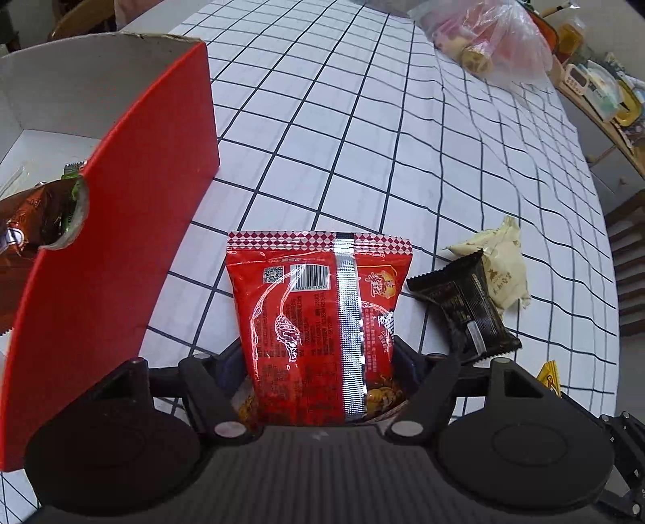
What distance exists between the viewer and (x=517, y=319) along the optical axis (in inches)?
8.46

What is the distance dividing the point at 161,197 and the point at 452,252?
195 millimetres

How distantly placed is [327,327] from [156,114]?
12.1 cm

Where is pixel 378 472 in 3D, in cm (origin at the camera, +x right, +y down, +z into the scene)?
(1.1, 3.9, 4.8)

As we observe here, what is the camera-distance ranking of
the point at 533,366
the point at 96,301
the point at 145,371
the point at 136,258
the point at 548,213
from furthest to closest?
the point at 548,213, the point at 533,366, the point at 136,258, the point at 96,301, the point at 145,371

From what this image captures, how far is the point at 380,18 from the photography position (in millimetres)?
359

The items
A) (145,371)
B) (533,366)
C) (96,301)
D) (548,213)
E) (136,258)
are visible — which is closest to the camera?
(145,371)

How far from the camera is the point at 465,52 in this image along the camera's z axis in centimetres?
32.5

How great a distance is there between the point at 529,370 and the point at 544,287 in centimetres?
8.4

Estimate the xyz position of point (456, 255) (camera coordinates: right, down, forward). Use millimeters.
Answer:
(102, -10, 208)

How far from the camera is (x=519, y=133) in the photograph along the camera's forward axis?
0.32m

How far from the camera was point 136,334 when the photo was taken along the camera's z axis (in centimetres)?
15.1

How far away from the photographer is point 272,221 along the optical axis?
203mm

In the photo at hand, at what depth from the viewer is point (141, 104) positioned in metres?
0.09

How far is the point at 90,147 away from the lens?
193mm

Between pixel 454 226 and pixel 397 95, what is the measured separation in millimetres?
161

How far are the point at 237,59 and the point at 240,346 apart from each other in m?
0.30

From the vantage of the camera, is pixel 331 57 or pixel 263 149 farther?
pixel 331 57

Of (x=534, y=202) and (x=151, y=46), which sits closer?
(x=151, y=46)

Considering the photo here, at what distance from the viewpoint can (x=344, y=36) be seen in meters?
0.31

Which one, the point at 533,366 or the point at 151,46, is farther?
the point at 533,366

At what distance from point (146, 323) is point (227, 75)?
243 millimetres

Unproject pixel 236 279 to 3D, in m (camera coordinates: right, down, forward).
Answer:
(-0.039, 0.005, 0.138)
